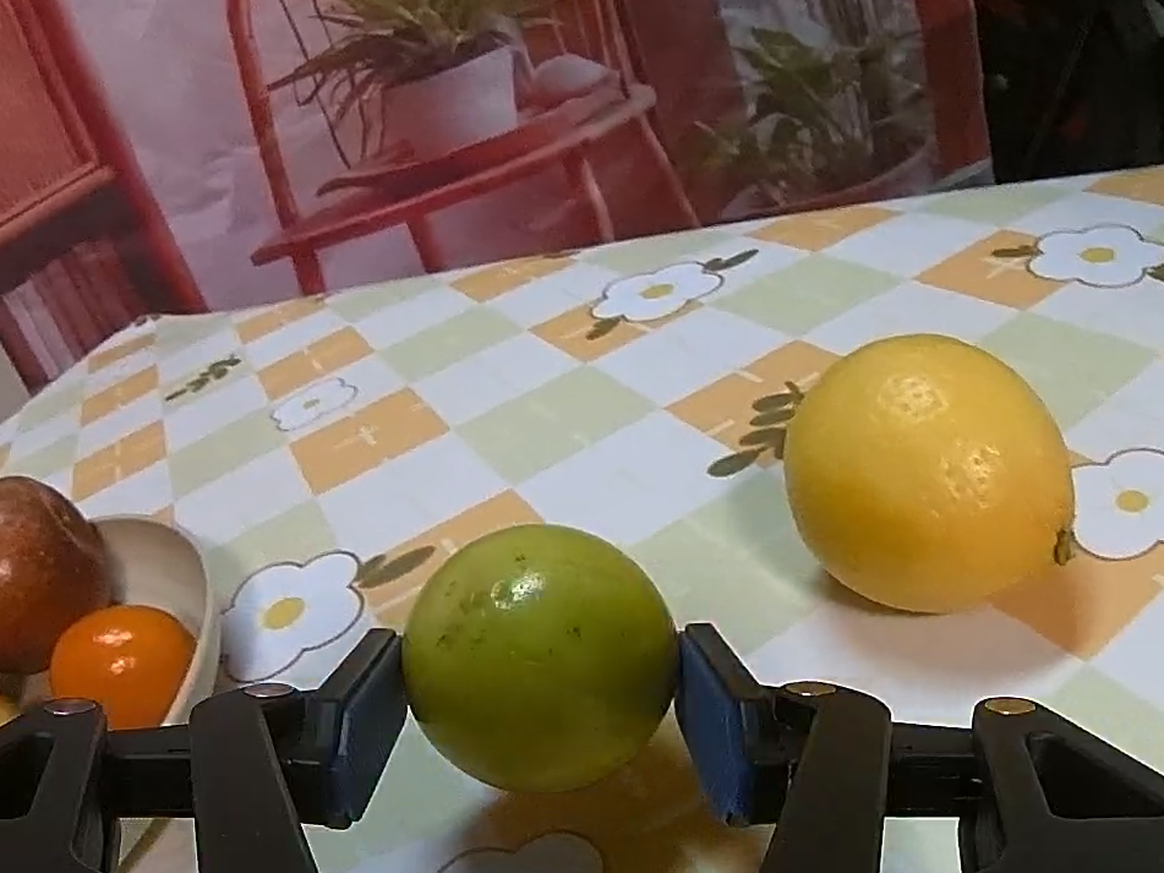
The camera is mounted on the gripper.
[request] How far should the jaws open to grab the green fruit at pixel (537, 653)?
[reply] approx. 42 mm
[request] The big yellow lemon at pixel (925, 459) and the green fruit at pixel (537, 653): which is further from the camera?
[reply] the big yellow lemon
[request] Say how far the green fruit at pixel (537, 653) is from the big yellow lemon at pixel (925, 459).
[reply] approx. 81 mm
